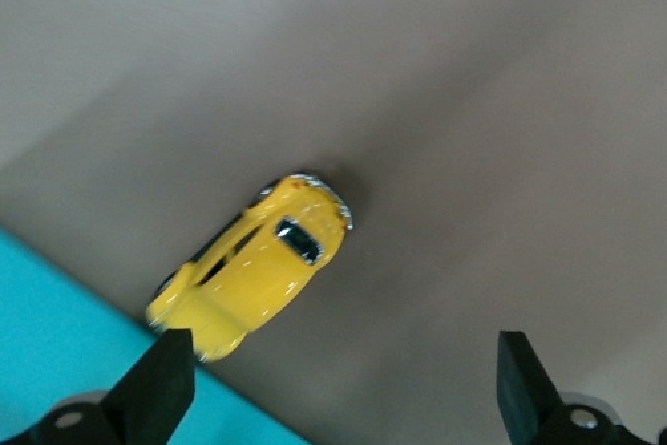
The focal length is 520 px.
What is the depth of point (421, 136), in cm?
26.4
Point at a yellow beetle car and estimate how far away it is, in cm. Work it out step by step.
Position in the image: (247, 274)
Endpoints: (219, 233), (285, 304)
Span in the image = sqrt((285 - 219)^2 + (304 - 233)^2) = 97 px
Actual span: about 4.7 cm
Depth = focal length * actual span / span in the image = 520 * 4.7 / 97 = 25.2 cm
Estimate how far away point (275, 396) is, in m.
0.293
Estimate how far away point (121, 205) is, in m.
0.249
